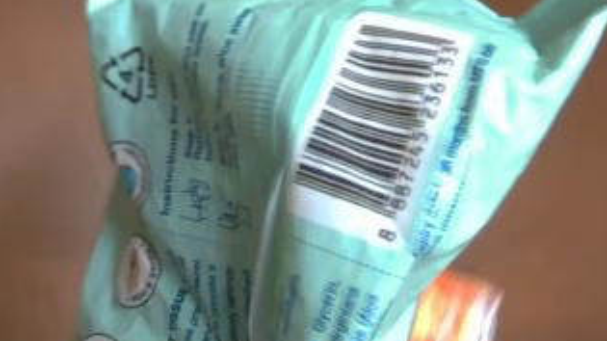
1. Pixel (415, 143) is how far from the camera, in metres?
It's roughly 0.079 metres from the lens.
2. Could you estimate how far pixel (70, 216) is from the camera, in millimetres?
Roughly 386 millimetres from the viewpoint.
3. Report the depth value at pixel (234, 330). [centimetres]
It's 9.4 centimetres away.
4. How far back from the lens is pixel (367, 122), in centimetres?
Roughly 8.2 centimetres.
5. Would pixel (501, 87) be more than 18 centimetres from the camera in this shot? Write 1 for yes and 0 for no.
0
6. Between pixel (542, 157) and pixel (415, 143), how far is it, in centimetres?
Roughly 46.7 centimetres in a straight line.
